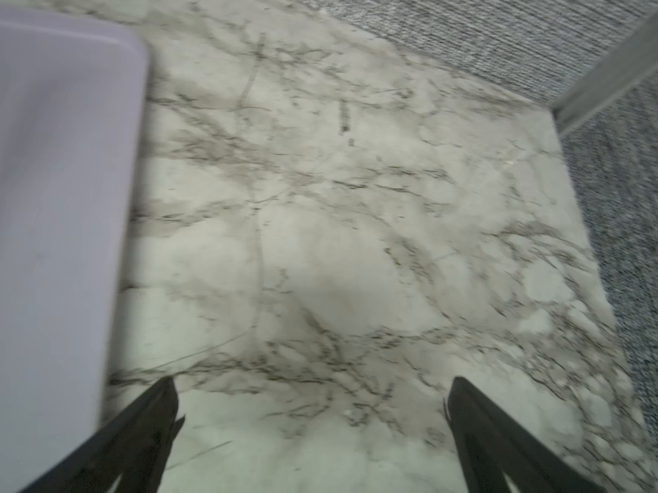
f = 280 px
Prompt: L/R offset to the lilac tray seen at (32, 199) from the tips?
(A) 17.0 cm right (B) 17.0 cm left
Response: (B)

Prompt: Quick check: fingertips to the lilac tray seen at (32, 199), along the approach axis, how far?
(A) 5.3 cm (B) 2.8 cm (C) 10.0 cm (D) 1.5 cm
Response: (C)

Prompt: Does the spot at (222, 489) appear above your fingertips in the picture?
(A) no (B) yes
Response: (A)

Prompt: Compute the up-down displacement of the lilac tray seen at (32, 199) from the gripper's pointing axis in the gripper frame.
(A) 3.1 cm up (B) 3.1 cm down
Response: (A)

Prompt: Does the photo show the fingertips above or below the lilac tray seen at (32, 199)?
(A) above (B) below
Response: (B)

